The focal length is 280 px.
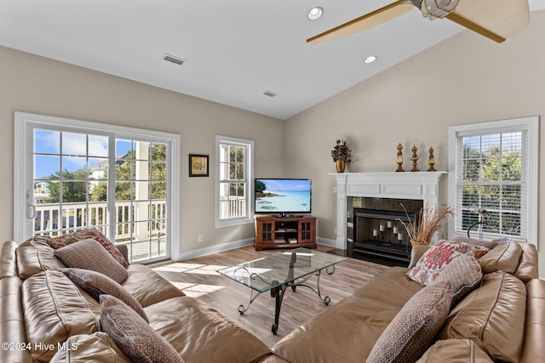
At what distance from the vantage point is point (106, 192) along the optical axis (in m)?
3.77

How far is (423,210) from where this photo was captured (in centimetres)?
426

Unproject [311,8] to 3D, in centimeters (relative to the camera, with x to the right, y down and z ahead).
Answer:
(41, -181, 297)

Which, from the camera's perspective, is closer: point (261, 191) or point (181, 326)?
point (181, 326)

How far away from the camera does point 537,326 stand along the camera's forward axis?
3.35 feet

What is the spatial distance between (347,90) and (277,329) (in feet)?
13.8

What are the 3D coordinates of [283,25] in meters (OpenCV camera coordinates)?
(0.13, -1.75, 3.18)

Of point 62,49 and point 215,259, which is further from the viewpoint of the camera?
point 215,259

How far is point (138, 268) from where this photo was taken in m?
2.62

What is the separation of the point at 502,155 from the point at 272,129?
12.5ft

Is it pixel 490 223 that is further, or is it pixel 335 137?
pixel 335 137

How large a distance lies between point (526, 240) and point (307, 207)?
317cm

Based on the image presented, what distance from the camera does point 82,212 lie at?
3.56 m

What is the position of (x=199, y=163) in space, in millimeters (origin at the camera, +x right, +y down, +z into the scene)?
(-1195, -294, 4652)

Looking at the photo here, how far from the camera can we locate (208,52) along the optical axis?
11.3 feet

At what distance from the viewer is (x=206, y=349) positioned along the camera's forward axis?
143cm

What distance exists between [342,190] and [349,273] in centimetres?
167

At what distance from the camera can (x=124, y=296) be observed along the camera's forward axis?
5.14 feet

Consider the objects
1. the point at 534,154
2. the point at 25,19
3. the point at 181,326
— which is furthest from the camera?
the point at 534,154

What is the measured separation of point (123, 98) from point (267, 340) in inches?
136

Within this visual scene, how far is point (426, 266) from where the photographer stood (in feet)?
7.57

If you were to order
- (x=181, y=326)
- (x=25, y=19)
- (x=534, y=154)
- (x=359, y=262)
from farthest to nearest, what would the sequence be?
(x=359, y=262) → (x=534, y=154) → (x=25, y=19) → (x=181, y=326)

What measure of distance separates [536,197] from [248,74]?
13.3 ft
